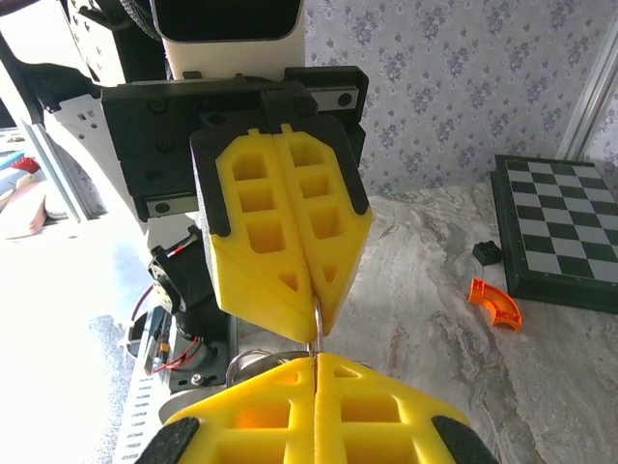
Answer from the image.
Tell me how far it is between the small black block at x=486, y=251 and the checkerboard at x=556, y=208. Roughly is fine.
about 16 centimetres

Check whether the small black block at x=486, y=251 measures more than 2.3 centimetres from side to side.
yep

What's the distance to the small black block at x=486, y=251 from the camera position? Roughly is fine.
about 58 centimetres

